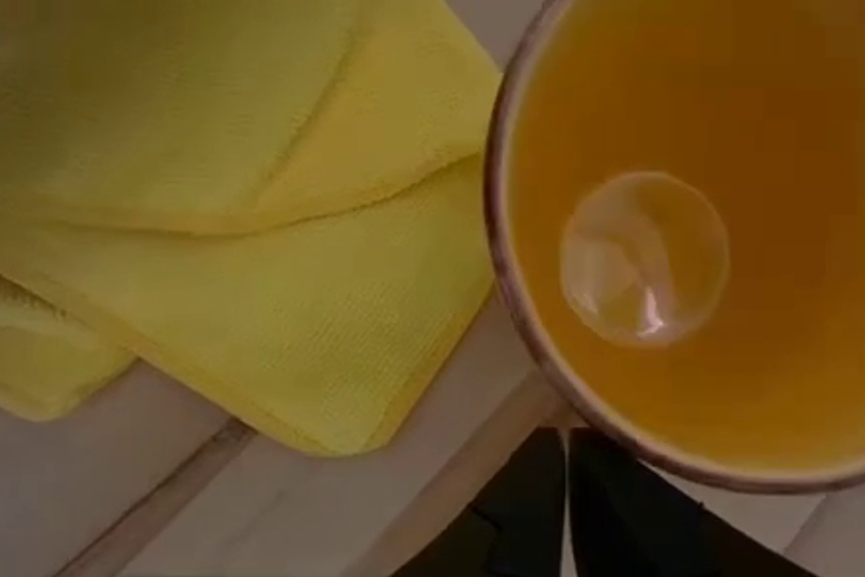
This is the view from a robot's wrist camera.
hand lateral shift for the mug seen at (x=787, y=231) (cm)	4.2 right
camera range to the mug seen at (x=787, y=231) (cm)	12.3
offset from gripper axis to the yellow cloth seen at (x=176, y=213) (cm)	9.8 left / 3.4 up
axial distance tip to the yellow cloth seen at (x=176, y=213) (cm)	7.0
